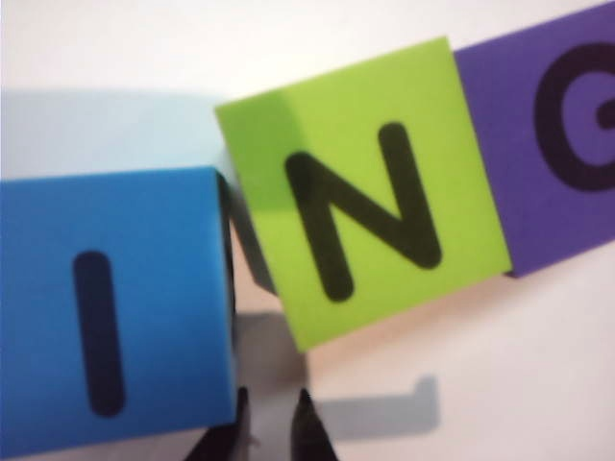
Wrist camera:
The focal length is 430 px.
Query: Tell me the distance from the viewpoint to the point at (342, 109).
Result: 3.3 in or so.
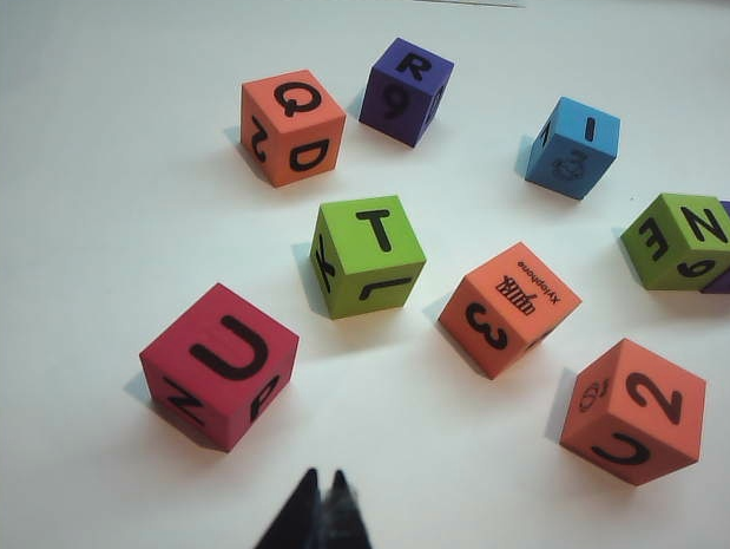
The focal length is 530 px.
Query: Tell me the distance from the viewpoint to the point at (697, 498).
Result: 12.0 in or so.
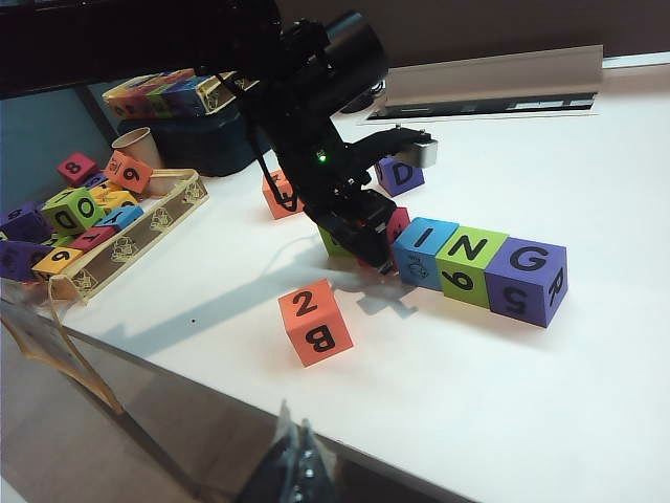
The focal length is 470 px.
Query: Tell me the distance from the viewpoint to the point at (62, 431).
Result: 60.4 in or so.
